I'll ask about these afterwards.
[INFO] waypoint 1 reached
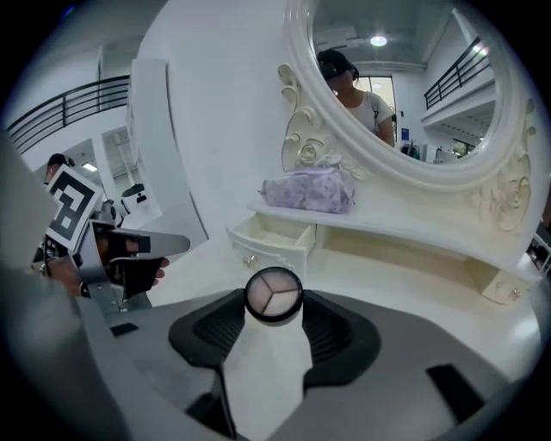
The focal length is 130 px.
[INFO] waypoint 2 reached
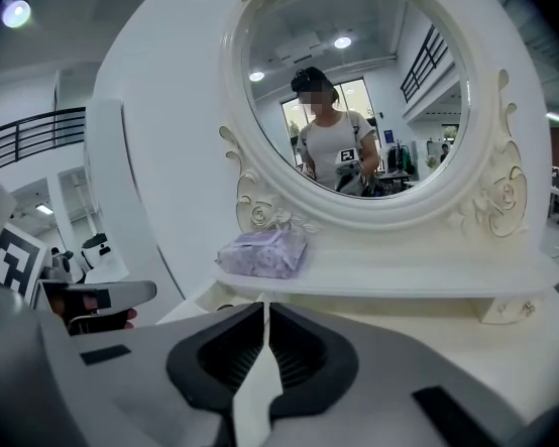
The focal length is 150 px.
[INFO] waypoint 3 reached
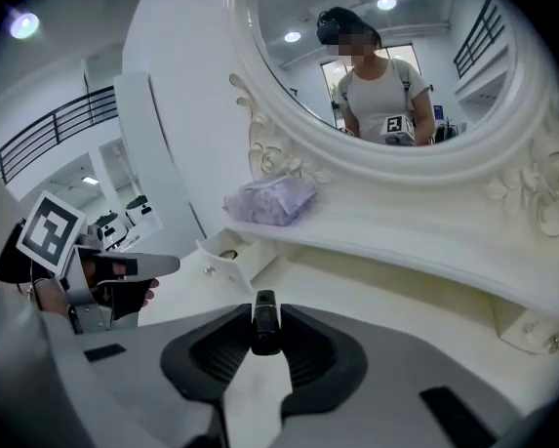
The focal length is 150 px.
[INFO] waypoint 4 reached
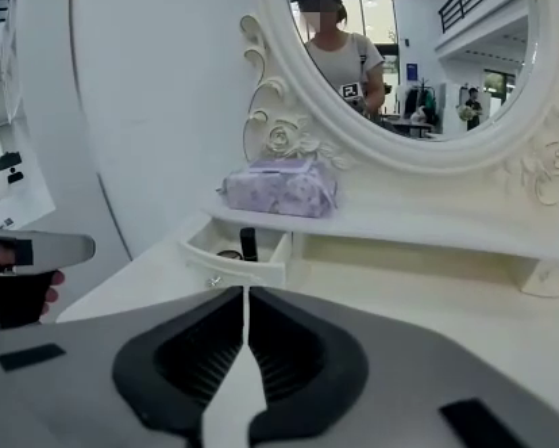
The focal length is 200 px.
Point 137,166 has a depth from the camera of 58 centimetres.
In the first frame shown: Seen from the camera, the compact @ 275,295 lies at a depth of 9 centimetres.
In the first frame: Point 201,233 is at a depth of 99 centimetres.
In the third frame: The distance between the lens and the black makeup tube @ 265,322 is 9 centimetres.
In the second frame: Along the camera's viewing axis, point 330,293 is 21 centimetres out.
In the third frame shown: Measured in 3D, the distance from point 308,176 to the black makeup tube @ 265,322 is 26 centimetres.
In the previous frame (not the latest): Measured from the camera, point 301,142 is 24 centimetres away.
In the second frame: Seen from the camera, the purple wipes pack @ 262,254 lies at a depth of 25 centimetres.
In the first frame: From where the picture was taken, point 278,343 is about 13 centimetres away.
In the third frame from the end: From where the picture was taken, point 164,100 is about 41 centimetres away.
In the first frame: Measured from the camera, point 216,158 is 52 centimetres away.
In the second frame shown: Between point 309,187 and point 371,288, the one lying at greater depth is point 309,187.
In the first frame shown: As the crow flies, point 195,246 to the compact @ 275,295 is 110 centimetres.
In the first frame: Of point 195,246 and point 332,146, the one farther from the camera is point 195,246.
